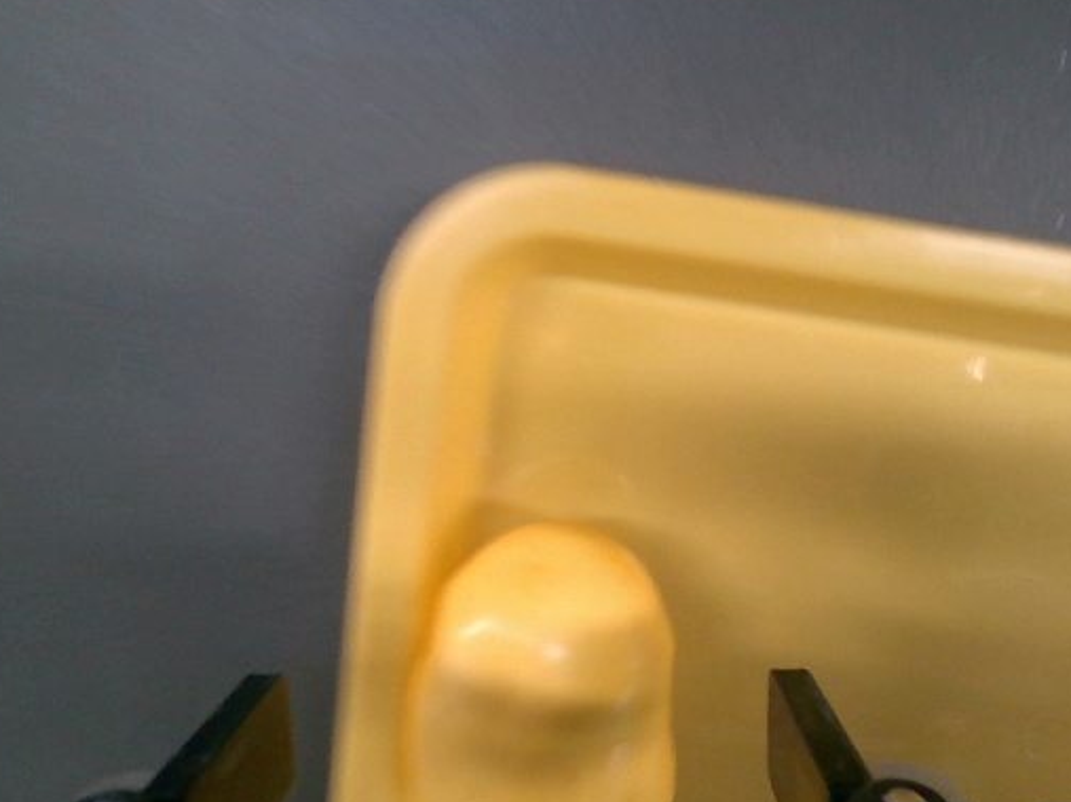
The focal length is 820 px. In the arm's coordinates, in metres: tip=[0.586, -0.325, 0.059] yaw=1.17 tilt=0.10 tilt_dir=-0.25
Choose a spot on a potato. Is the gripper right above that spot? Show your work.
Potato: at (543, 716)
Where the gripper would land: (533, 707)
Gap right in the image ≈ 0.002 m
Gap up in the image ≈ -0.001 m
Image right, in the arm's axes = (cos(yaw), sin(yaw)) = (cos(1.17), sin(1.17)) = (0.390, 0.921)
Image up, in the arm's axes = (-sin(yaw), cos(yaw)) = (-0.921, 0.390)
Move = gap right × image right + gap up × image up = 0.002 × (0.390, 0.921) + (-0.001) × (-0.921, 0.390) = (0.002, 0.001) m
Target = tip + move = (0.586, -0.325) + (0.002, 0.001) = (0.588, -0.324) m
Length of the move = √(0.002² + 0.001²) = 0.002 m
Lined up (within 0.02 m)? 0.002 < 0.02, so yes
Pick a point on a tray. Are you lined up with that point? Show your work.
Tray: at (913, 516)
Where the gripper would land: (533, 707)
Gap right in the image ≈ 0.100 m
Gap up in the image ≈ 0.023 m
Image right, in the arm's axes = (cos(yaw), sin(yaw)) = (cos(1.17), sin(1.17)) = (0.390, 0.921)
Image up, in the arm's axes = (-sin(yaw), cos(yaw)) = (-0.921, 0.390)
Move = gap right × image right + gap up × image up = 0.100 × (0.390, 0.921) + 0.023 × (-0.921, 0.390) = (0.018, 0.101) m
Target = tip + move = (0.586, -0.325) + (0.018, 0.101) = (0.604, -0.224) m
Length of the move = √(0.018² + 0.101²) = 0.103 m
Lined up (within 0.02 m)? 0.103 ≥ 0.02, so no
